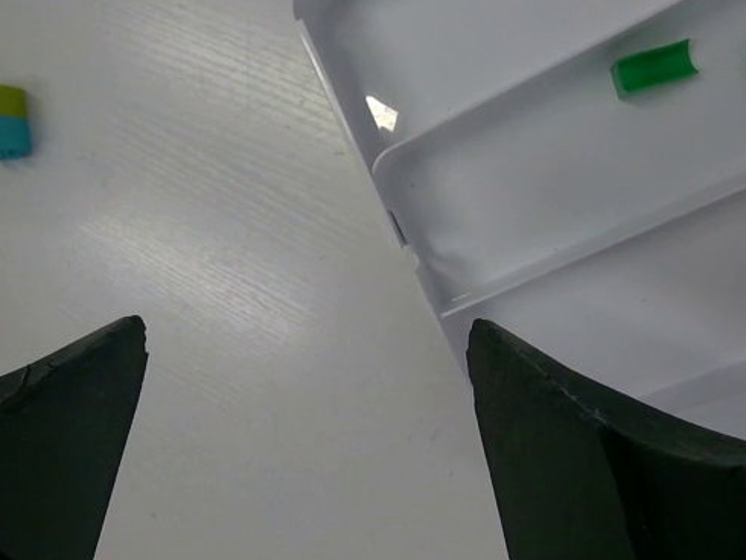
Should the camera pan right to bring the white tray at (626, 233) to the centre of the shot?
1) yes 2) no
1

After a pan to centre the white tray at (626, 233) that goes twice as far as needed, on which side of centre does the white tray at (626, 233) end up, left or right?
1) right 2) left
2

